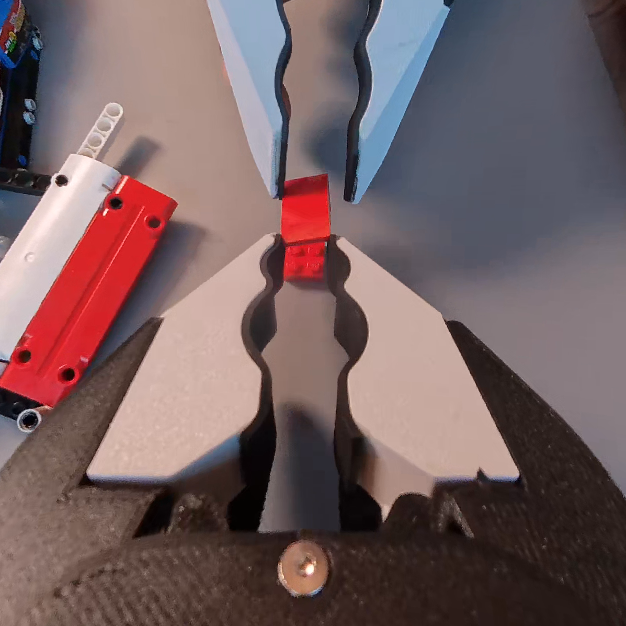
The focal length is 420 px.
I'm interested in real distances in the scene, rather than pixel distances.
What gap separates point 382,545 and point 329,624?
1.0cm

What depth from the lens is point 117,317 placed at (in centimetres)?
16.8

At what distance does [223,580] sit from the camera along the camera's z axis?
0.052 metres

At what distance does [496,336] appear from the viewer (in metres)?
0.162

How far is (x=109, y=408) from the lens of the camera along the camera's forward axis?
0.075 metres

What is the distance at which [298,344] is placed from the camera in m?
0.163

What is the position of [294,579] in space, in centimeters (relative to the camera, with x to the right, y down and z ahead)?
(-0.2, 3.2, 5.5)

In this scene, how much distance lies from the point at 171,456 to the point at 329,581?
0.030 metres

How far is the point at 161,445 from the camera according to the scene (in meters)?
0.070

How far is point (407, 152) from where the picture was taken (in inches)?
7.26

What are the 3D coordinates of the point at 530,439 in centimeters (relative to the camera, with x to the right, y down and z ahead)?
(3.6, 2.0, 7.3)

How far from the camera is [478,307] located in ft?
0.541

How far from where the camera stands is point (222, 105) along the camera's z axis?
0.194 m

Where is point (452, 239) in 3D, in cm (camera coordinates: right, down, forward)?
(5.7, -3.1, 17.3)
